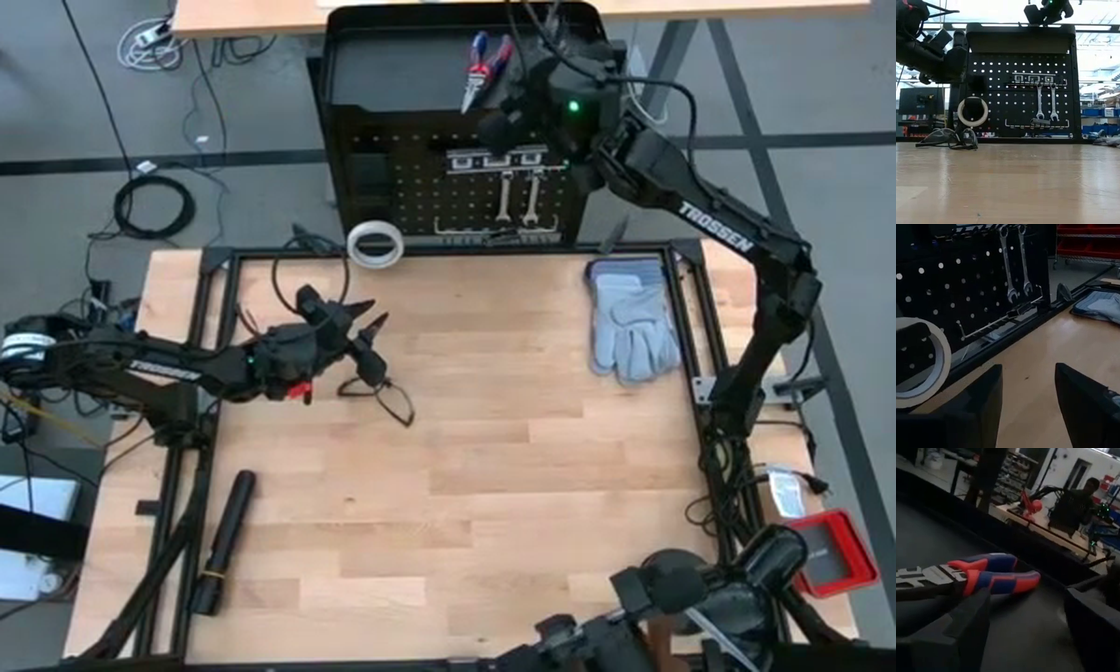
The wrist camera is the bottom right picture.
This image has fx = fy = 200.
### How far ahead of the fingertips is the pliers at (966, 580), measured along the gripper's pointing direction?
36 millimeters

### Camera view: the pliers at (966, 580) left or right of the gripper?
left

